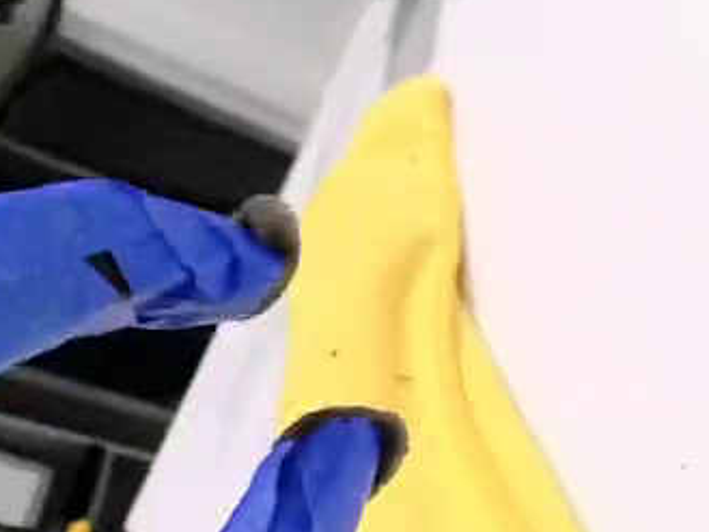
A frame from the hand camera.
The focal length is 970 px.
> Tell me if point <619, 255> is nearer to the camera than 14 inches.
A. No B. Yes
B
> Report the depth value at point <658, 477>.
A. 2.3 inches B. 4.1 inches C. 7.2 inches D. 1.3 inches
C
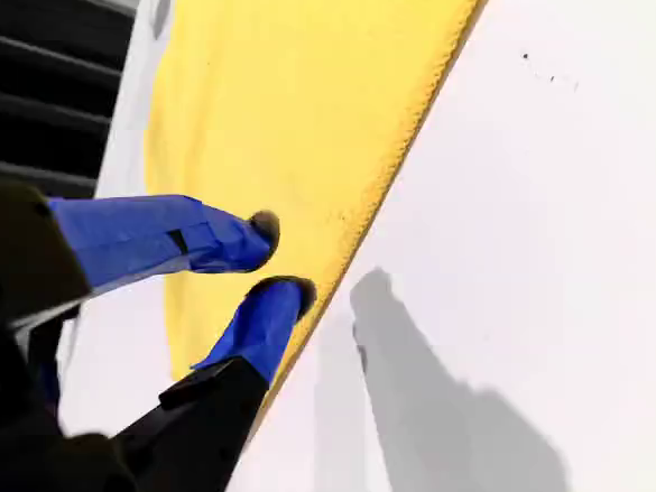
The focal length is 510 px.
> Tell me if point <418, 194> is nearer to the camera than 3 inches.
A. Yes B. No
B
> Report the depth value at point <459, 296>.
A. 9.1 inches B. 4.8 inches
B
